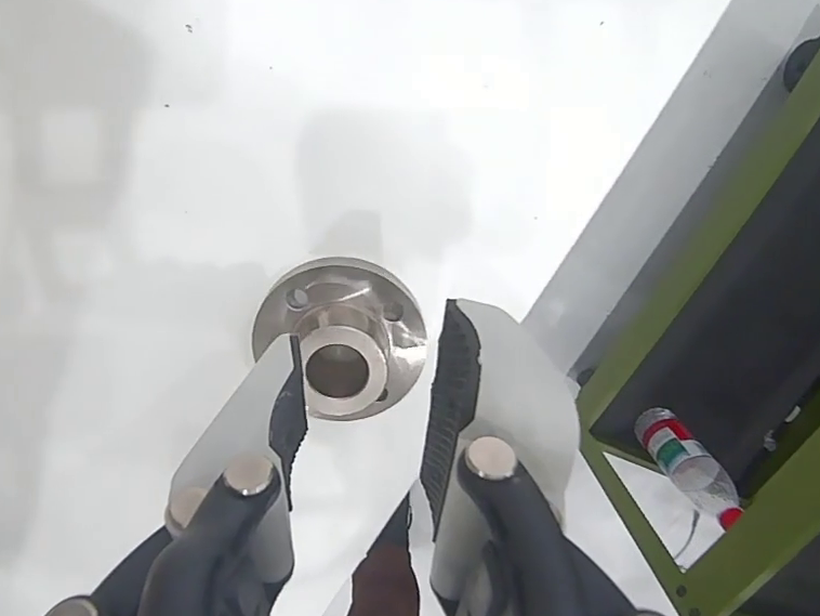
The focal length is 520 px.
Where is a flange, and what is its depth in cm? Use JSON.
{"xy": [334, 289], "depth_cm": 15.3}
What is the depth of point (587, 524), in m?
1.02
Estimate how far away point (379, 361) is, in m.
0.15
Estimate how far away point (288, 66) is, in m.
0.14
